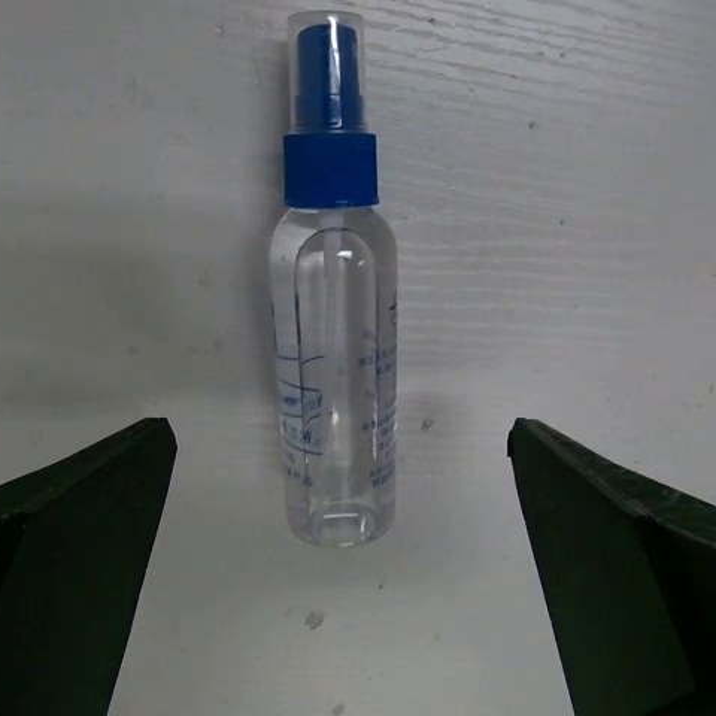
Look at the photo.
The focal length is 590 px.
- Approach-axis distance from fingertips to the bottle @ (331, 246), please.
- Around 0.9 inches.
